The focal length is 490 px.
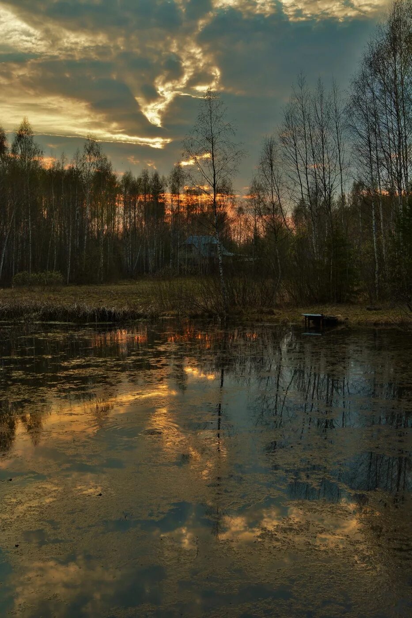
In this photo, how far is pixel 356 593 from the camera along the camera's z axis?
2863 mm

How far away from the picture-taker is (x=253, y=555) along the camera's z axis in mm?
3270

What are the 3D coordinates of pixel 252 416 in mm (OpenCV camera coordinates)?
(612, 1426, 6457)

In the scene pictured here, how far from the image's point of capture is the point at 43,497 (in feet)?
13.7

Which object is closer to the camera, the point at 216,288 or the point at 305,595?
the point at 305,595

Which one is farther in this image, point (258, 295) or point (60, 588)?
point (258, 295)

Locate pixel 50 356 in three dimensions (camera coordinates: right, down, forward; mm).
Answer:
(-3515, 1080, 11023)

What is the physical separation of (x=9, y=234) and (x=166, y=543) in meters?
38.0

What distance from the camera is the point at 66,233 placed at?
40.4m

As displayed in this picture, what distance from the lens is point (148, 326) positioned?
16922mm

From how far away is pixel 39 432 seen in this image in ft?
19.4

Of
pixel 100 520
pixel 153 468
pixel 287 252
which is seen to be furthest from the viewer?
pixel 287 252

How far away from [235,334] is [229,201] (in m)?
7.37

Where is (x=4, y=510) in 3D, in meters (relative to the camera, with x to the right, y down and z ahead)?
(-1.63, 1.63, 3.97)

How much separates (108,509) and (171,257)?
46240mm

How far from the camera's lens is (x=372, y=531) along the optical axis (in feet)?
11.7

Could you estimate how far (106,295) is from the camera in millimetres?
25734

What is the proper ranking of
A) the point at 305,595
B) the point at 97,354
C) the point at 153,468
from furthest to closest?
1. the point at 97,354
2. the point at 153,468
3. the point at 305,595

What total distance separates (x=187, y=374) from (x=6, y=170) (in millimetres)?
33959

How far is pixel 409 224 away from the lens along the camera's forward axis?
15.7m

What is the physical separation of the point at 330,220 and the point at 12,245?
88.7 feet

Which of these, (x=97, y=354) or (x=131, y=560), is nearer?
(x=131, y=560)

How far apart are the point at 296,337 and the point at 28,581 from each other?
11612mm
